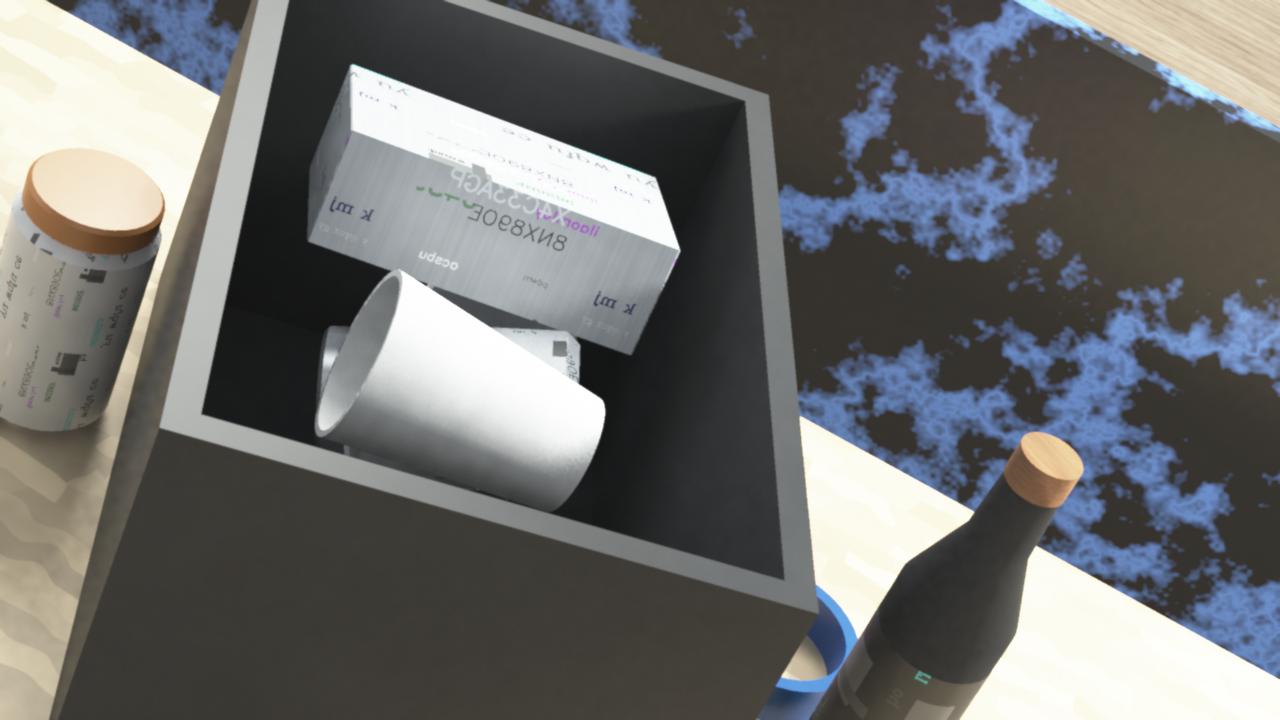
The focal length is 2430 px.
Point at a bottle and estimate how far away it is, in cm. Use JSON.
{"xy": [955, 600], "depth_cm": 108.4}
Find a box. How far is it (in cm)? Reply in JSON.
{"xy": [489, 211], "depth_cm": 108.5}
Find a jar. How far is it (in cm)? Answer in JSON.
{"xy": [73, 284], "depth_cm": 111.3}
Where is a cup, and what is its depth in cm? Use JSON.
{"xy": [456, 399], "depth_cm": 100.0}
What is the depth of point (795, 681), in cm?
120.5
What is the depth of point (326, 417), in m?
1.037
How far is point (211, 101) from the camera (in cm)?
144.2
